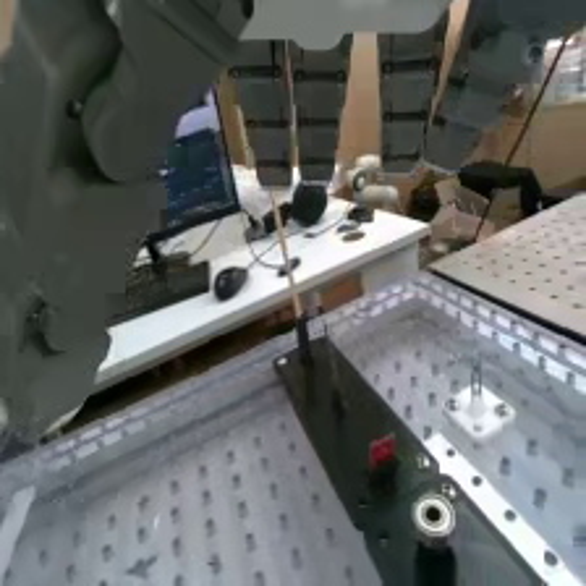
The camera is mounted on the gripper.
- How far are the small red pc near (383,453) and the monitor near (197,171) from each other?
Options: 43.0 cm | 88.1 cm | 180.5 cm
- 88.1 cm
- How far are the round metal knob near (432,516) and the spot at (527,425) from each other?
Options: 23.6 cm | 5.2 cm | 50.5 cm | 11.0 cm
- 11.0 cm
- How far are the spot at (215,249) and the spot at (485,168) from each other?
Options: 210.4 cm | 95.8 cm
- 210.4 cm
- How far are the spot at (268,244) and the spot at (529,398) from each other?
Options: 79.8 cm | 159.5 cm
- 79.8 cm
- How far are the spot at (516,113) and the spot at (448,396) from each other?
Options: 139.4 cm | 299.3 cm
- 299.3 cm
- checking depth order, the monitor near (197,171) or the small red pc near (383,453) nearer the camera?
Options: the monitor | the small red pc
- the small red pc
